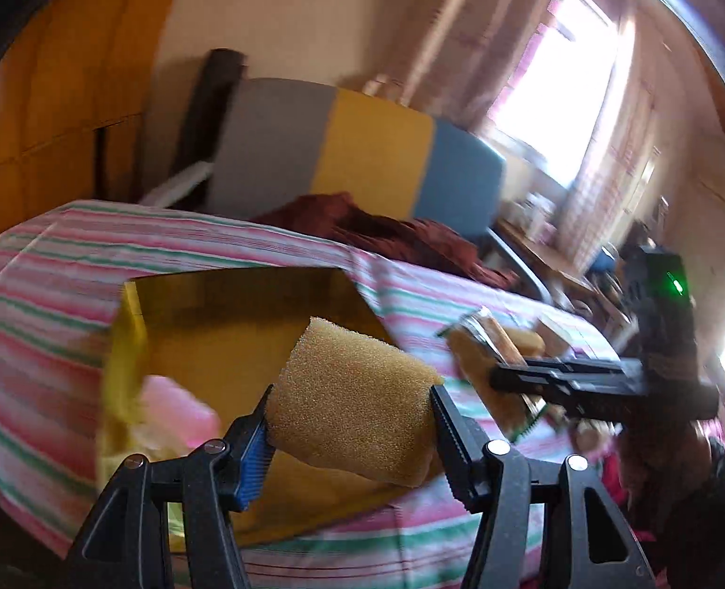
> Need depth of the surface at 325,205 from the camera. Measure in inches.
25.5
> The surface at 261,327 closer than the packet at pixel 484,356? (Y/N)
N
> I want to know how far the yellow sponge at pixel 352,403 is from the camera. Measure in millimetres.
99
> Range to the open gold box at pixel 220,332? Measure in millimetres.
297
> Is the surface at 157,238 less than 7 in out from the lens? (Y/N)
N
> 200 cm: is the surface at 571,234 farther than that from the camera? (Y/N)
N
